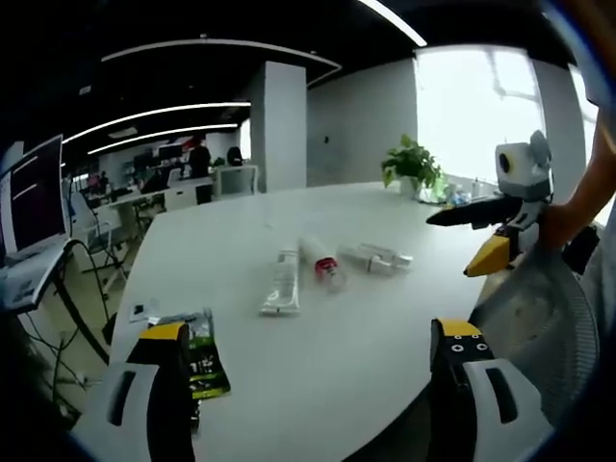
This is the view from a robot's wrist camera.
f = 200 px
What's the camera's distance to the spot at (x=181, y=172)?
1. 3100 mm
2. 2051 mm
1
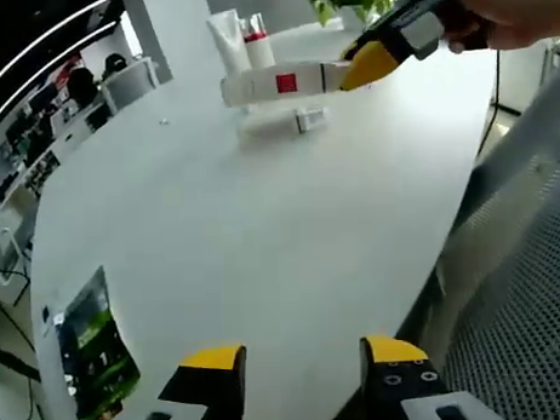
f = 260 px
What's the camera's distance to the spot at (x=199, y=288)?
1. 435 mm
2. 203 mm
2
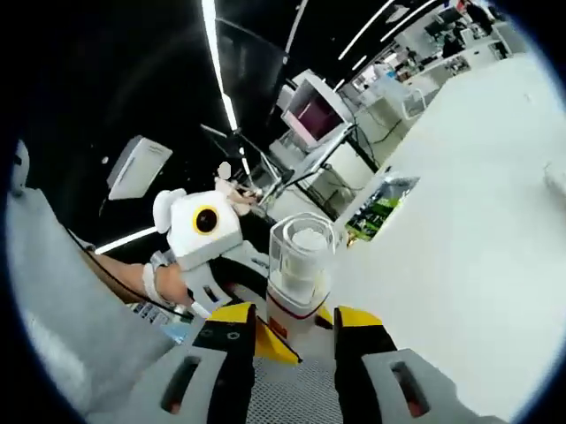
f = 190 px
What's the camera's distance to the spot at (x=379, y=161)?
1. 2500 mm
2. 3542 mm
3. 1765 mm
1
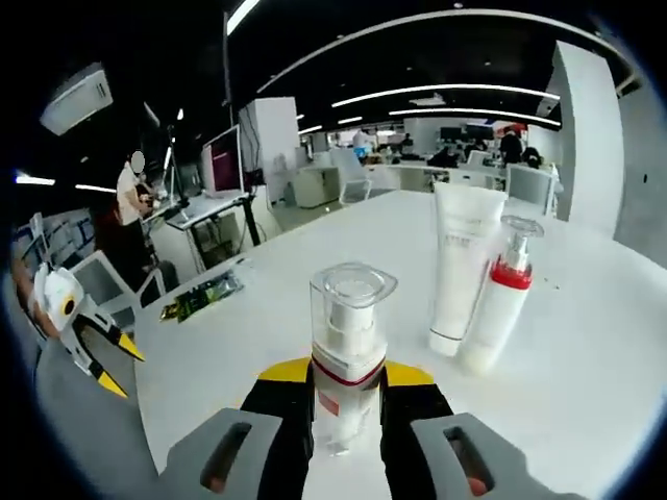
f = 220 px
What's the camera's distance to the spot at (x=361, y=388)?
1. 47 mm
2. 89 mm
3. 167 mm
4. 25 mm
2
